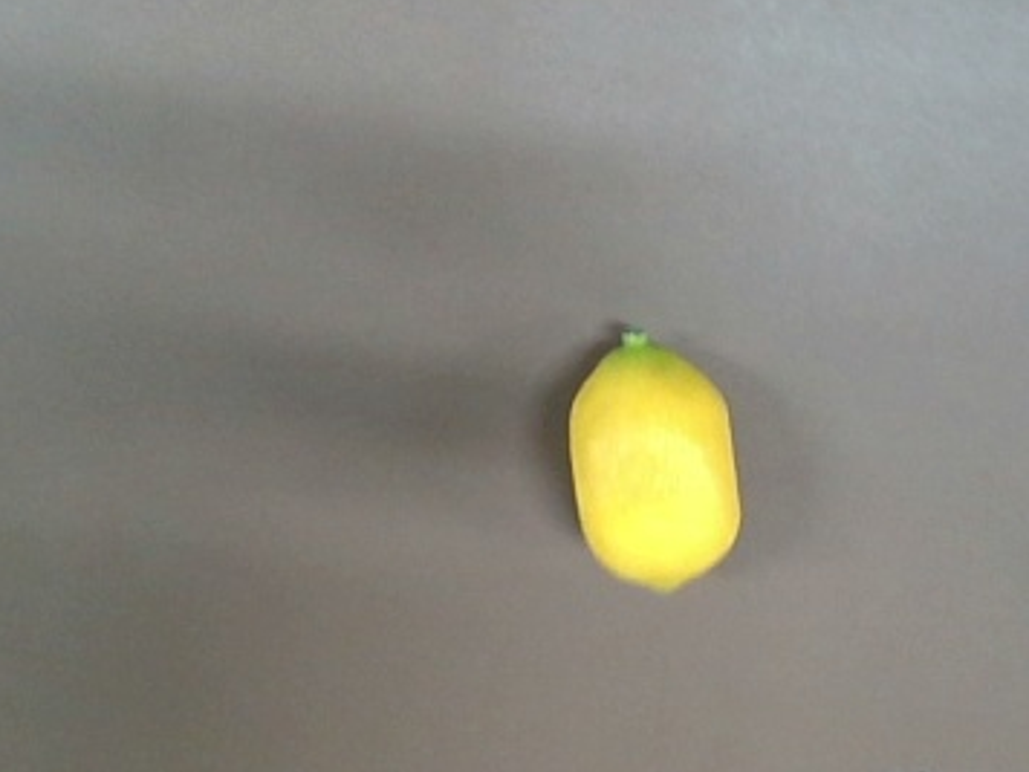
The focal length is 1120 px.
true width of the lemon	2 inches
the lemon maximum length	4 inches
the lemon depth value	14 inches
